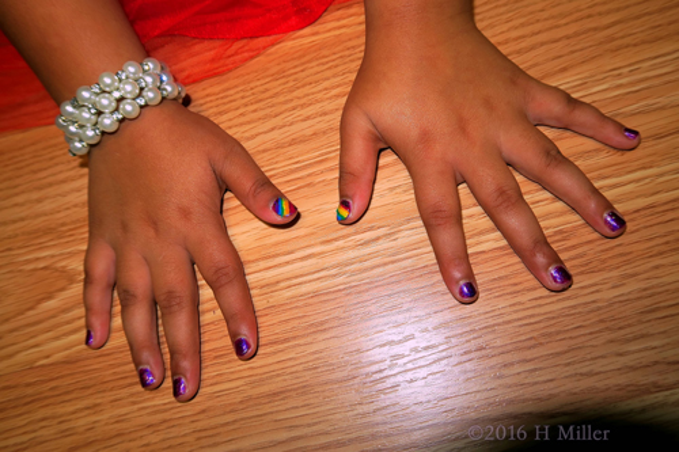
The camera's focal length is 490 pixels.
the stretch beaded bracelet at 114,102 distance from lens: 21.1cm
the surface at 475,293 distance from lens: 18.8cm
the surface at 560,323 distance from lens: 18.2cm
